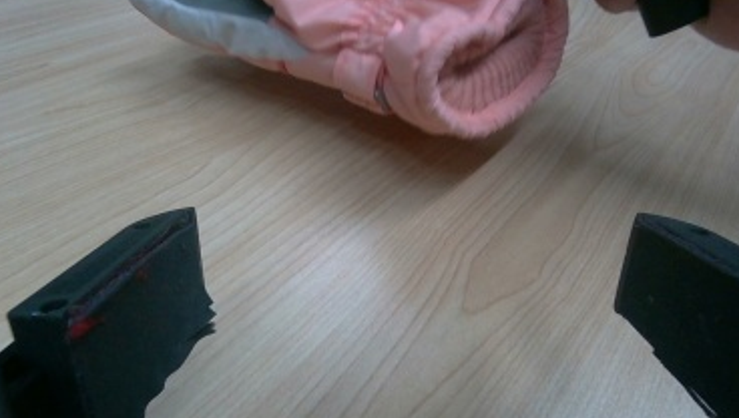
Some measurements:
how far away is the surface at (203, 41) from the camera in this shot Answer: About 22.4 cm.
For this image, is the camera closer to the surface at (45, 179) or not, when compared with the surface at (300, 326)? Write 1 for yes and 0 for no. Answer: 0
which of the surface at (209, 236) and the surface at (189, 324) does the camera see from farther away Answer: The surface at (209, 236).
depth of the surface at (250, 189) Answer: About 18.3 cm.
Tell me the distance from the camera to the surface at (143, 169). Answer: About 19.0 cm.
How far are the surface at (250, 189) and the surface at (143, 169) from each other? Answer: About 5.0 cm.
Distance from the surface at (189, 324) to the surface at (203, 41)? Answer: About 18.6 cm.
